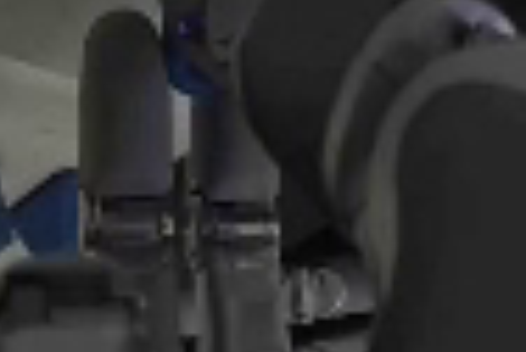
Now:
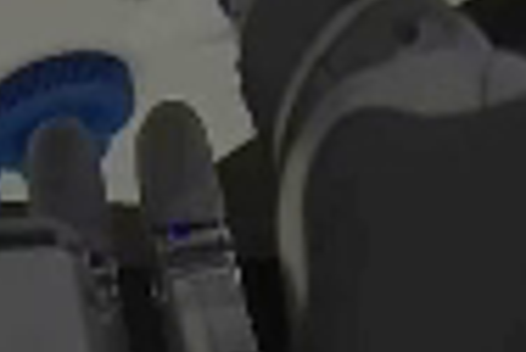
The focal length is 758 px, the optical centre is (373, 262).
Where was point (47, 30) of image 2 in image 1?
out of view
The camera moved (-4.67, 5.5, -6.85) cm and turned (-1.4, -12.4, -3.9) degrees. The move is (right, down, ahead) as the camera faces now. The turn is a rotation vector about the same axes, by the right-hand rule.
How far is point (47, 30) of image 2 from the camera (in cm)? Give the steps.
Match in image 1: out of view, so can't triangulate
Depth: about 21.1 cm
